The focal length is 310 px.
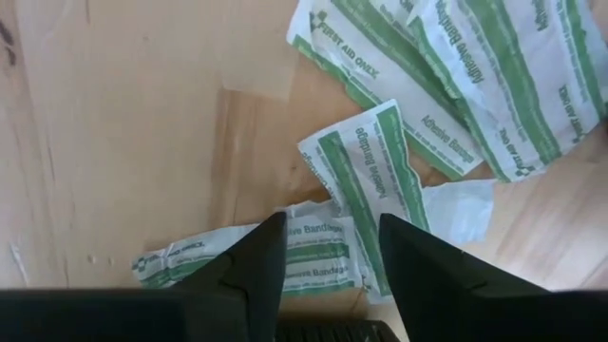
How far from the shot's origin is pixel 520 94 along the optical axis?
10.2 cm

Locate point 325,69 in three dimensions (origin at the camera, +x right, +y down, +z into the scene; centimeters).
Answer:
(0.6, -3.2, 9.6)

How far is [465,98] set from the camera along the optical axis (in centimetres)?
9.8

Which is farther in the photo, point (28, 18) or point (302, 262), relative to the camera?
point (302, 262)

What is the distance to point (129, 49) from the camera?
3.74 inches

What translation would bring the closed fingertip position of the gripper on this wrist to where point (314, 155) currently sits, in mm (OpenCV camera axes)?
(-7, -25, 0)

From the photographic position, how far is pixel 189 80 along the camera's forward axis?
0.335 feet

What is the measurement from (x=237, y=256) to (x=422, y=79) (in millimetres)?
77

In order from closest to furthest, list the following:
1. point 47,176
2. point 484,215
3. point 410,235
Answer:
1. point 410,235
2. point 47,176
3. point 484,215

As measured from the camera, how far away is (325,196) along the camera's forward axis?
0.411ft

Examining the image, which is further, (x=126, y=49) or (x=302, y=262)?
(x=302, y=262)

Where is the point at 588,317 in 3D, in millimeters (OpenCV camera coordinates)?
(33, 17, 36)

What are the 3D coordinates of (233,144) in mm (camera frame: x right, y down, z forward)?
(-27, -10, 114)

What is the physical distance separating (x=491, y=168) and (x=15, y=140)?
0.170 metres

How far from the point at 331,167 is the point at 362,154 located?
0.012m

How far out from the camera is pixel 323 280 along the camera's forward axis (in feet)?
0.442

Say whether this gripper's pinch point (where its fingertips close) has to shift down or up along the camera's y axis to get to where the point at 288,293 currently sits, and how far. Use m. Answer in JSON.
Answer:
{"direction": "down", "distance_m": 0.035}

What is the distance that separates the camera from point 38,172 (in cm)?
10.4

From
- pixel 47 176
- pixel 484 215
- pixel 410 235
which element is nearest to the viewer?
pixel 410 235

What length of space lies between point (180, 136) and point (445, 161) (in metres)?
0.097

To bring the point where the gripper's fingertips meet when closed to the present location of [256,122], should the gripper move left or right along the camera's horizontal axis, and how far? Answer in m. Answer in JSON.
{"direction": "left", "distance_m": 0.029}

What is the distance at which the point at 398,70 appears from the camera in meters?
0.096

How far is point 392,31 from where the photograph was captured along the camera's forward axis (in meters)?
0.091

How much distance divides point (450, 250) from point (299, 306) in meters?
0.091

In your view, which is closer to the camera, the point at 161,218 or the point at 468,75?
the point at 468,75

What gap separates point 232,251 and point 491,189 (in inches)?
4.27

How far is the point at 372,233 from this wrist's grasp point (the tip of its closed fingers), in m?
0.022
